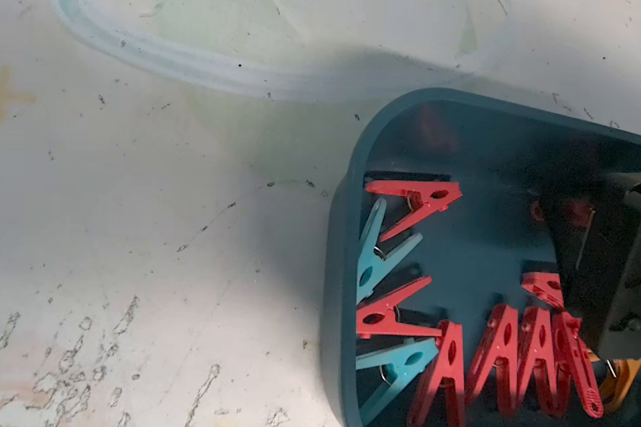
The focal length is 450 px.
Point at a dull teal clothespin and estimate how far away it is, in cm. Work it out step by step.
Pixel: (403, 360)
Edges: (370, 353), (404, 388)
Size in the image = sqrt((404 - 370)**2 + (388 - 353)**2) = 49 px
True size ~ 2.5 cm
Depth = focal length * true size / size in the image = 450 * 2.5 / 49 = 23.0 cm
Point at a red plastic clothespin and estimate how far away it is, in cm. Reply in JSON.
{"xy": [497, 349], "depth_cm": 24.4}
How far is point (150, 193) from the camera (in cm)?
21.1
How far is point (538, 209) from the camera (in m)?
0.279
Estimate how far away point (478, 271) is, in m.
0.262
